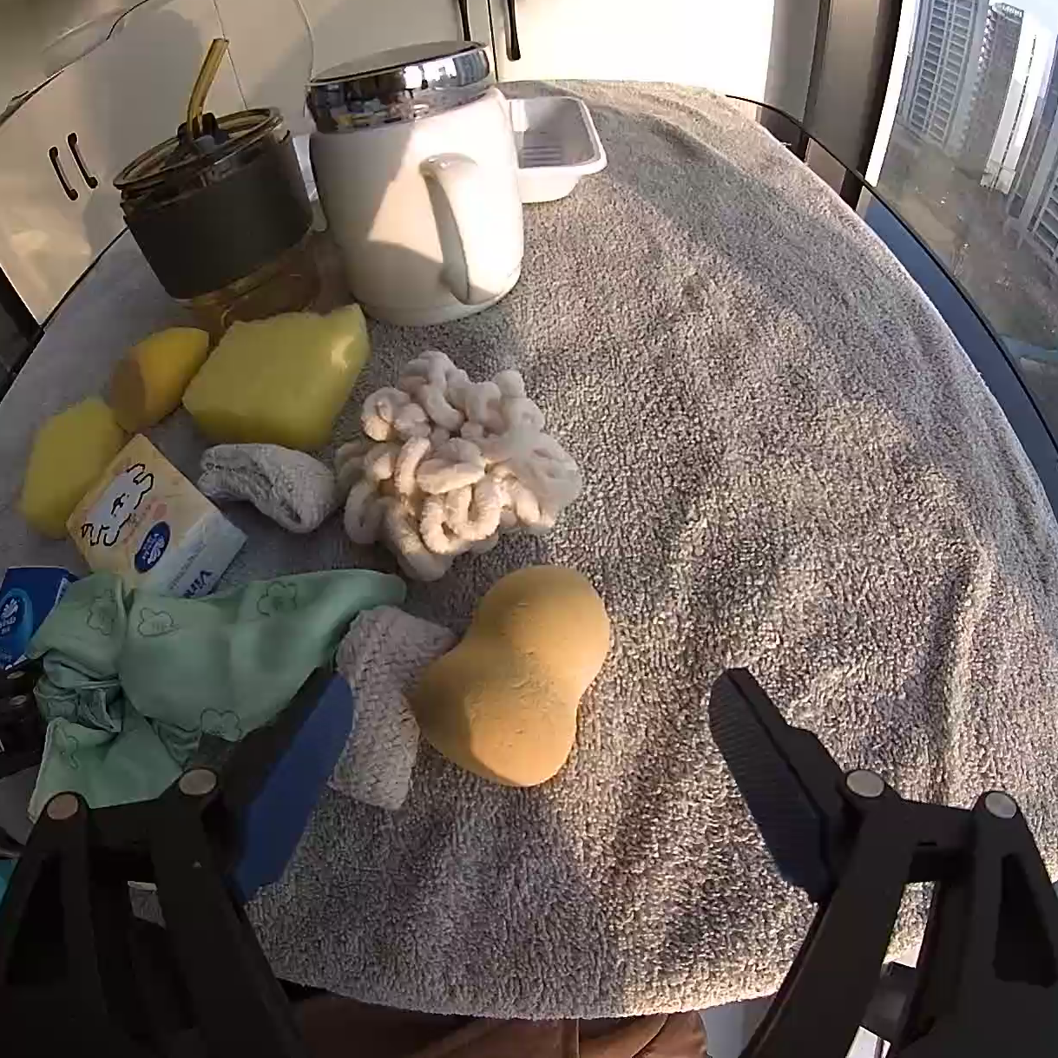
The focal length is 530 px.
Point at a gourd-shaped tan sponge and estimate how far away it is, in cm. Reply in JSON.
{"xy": [518, 677], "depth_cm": 11.2}
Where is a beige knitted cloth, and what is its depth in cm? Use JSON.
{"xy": [384, 712], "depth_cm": 12.5}
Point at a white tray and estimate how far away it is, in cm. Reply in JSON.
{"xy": [557, 147], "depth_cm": 32.9}
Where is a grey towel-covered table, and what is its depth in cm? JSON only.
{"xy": [787, 382], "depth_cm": 19.5}
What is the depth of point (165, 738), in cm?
12.2
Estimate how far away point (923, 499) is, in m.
0.163
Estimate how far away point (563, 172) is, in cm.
24.1
